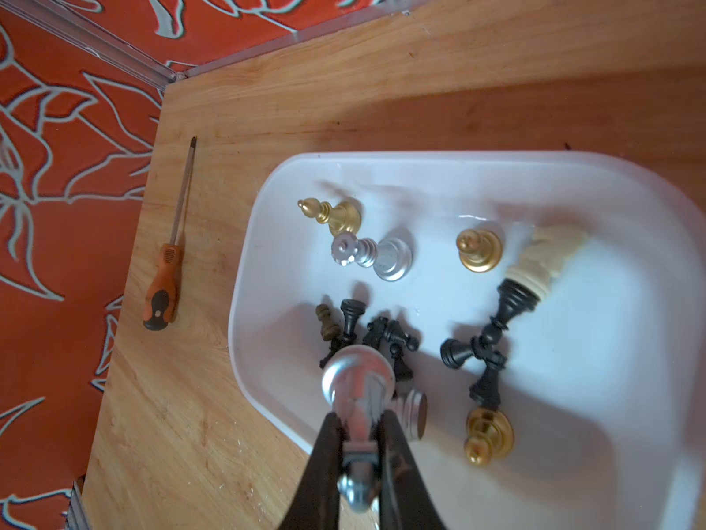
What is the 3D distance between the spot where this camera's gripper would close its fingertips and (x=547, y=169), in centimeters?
11.7

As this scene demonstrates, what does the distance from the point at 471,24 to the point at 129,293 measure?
614 millimetres

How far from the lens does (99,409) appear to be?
1.806 feet

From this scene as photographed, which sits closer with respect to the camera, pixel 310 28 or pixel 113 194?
pixel 310 28

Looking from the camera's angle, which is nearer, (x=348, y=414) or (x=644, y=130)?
(x=348, y=414)

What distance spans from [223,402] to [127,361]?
0.918ft

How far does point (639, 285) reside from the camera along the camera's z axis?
139 mm

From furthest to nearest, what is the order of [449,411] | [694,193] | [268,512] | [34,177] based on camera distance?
[34,177] > [268,512] > [449,411] > [694,193]

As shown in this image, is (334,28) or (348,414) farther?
(334,28)

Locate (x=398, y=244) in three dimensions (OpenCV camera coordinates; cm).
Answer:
(3.3, -1.4, 21.3)

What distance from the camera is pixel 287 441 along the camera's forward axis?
0.276 m

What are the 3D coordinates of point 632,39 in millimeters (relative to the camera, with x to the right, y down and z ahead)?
(152, -114, 154)

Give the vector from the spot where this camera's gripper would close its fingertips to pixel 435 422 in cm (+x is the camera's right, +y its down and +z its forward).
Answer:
(5.2, 4.9, 10.2)

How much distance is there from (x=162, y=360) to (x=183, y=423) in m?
0.099

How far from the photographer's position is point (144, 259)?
0.513 m

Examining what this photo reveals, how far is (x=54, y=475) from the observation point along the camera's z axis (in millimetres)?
561

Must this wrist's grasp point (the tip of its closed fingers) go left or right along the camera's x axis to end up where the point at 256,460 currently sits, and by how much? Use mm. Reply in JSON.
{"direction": "left", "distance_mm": 98}

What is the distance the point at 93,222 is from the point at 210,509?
1.608ft

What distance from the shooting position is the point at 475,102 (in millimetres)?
203

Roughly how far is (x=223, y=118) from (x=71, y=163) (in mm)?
311

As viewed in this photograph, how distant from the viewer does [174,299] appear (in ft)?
1.388

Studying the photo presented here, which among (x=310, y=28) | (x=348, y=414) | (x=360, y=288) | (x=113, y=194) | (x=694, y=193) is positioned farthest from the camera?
(x=113, y=194)

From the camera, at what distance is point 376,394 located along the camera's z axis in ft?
0.319

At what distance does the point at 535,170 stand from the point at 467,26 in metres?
0.154

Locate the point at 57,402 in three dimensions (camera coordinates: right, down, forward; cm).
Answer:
(-52.4, 22.7, 54.7)

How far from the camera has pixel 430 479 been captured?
0.197m

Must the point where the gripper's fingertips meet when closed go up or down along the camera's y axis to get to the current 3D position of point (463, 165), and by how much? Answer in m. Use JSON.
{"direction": "up", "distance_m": 0.093}
